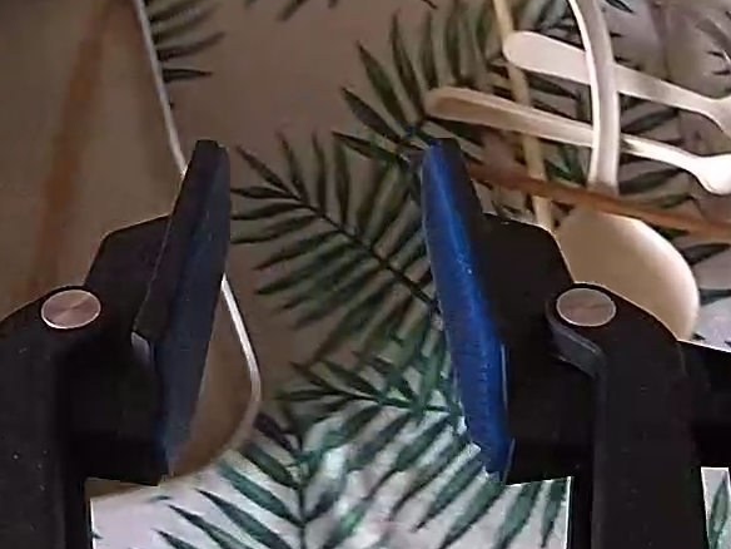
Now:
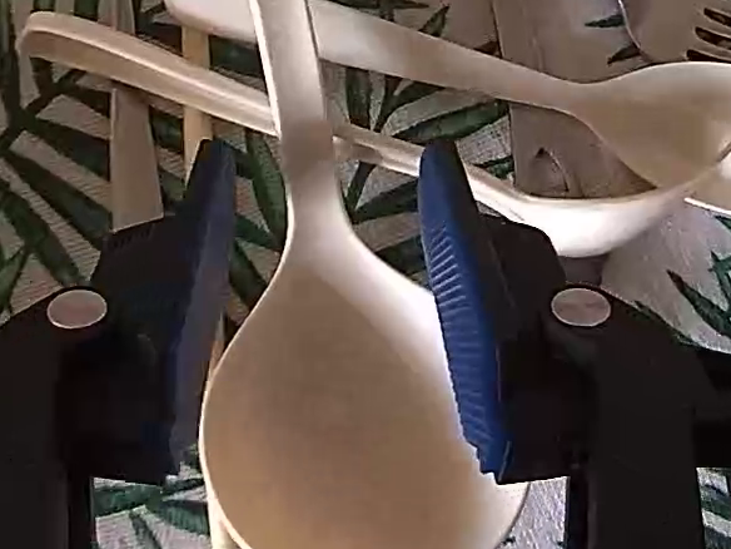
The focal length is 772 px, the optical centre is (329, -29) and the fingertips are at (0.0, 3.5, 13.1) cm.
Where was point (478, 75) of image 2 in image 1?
[670, 95]
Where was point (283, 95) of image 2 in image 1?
[603, 116]
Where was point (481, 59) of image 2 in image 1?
[670, 87]
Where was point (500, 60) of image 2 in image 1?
[679, 87]
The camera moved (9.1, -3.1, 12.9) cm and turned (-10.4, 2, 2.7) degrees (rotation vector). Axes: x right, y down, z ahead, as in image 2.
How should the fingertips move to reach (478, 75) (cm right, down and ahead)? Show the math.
In image 1: (670, 95)
Lens distortion: too large to triangulate
Depth by eye ≈ 15.4 cm
Right of the camera = (x - centre x) · depth / focal length = (478 - 329) · 15.4 / 772 = 3.0 cm
Down from the camera = (y - centre y) · depth / focal length = (75 - (-29)) · 15.4 / 772 = 2.1 cm
From the fingertips = (right, down, depth) - fingertips = (3.0, 2.1, 15.4) - (0.0, 3.5, 13.1) = (3.0, -1.4, 2.3) cm
Between the fingers? no
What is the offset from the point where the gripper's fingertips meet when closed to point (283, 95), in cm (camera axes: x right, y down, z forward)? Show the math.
In image 1: (603, 116)
Lens distortion: too large to triangulate
Depth by eye ≈ 13.4 cm
Right of the camera = (x - centre x) · depth / focal length = (283 - 329) · 13.4 / 772 = -0.8 cm
Down from the camera = (y - centre y) · depth / focal length = (95 - (-29)) · 13.4 / 772 = 2.2 cm
From the fingertips = (right, down, depth) - fingertips = (-0.8, 2.2, 13.4) - (0.0, 3.5, 13.1) = (-0.8, -1.3, 0.3) cm
Between the fingers? maybe
